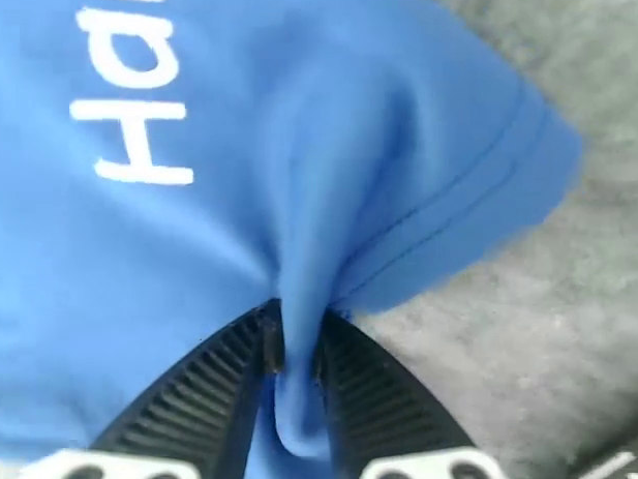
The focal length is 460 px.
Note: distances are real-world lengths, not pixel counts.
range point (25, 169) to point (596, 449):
0.188m
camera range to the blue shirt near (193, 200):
0.110m
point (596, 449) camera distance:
0.154m
